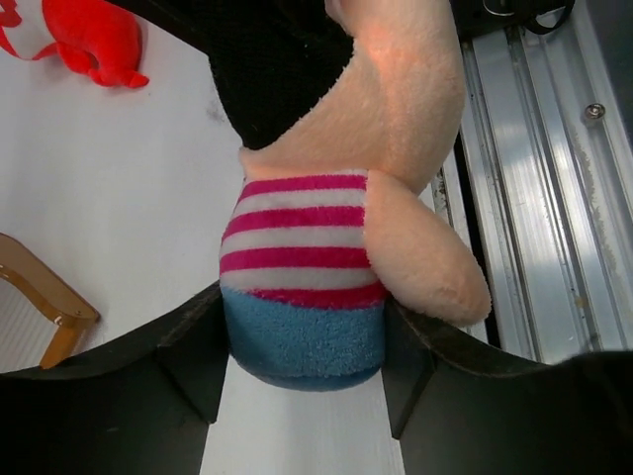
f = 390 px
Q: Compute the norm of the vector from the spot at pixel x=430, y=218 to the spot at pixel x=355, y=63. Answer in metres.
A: 0.046 m
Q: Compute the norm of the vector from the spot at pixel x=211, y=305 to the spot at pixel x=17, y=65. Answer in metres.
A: 0.581 m
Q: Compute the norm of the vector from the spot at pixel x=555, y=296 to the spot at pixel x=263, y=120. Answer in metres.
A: 0.199 m
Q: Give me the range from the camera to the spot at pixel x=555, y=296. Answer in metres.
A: 0.221 m
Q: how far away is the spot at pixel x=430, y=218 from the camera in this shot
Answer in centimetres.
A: 10.5 cm
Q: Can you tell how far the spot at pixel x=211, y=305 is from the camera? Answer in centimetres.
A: 11.5 cm
